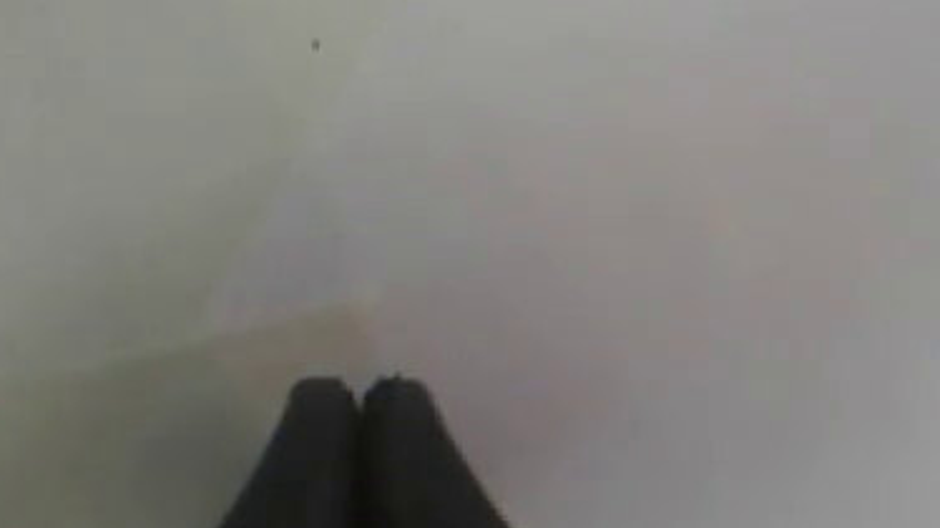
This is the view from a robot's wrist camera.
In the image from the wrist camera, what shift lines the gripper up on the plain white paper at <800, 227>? About 2.0 inches right and 0.5 inches up.
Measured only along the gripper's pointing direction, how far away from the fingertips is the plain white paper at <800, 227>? Roughly 1.2 inches ahead of the tips.
